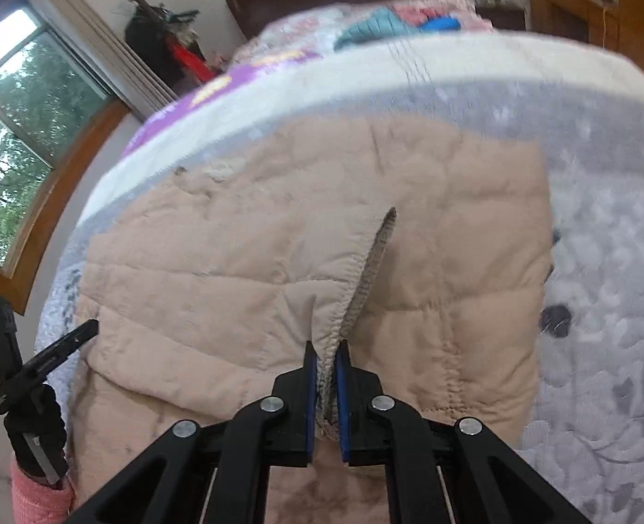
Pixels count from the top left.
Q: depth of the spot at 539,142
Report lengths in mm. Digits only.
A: 180
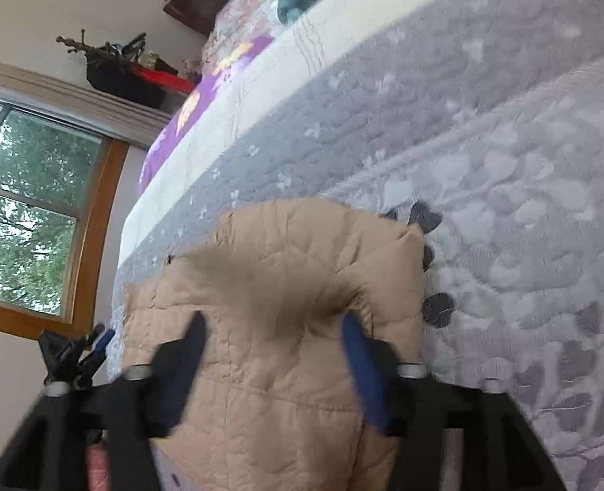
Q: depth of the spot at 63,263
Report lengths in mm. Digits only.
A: 1363
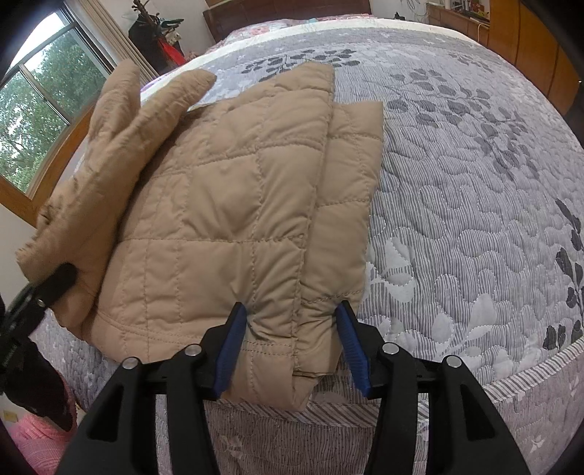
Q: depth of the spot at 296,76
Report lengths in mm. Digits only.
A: 143
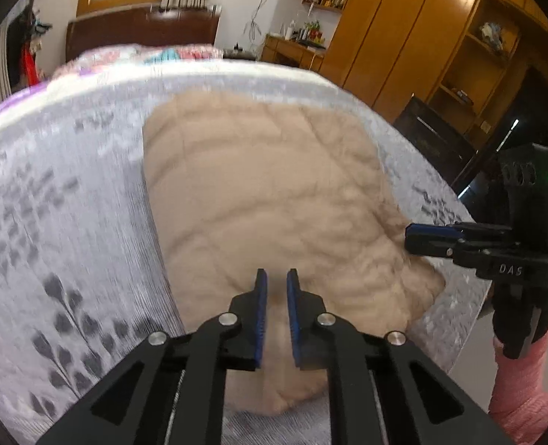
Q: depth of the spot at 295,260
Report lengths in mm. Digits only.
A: 138
